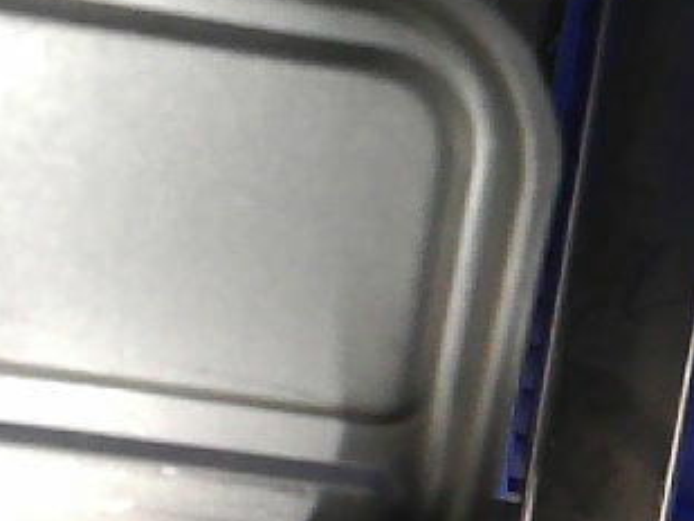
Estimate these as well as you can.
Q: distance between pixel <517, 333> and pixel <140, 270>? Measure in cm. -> They're about 4.1 cm apart.
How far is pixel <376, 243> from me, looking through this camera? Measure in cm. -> Looks like 11.8 cm.
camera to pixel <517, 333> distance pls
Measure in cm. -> Approximately 11.4 cm.
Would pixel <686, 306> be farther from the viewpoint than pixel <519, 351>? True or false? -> True
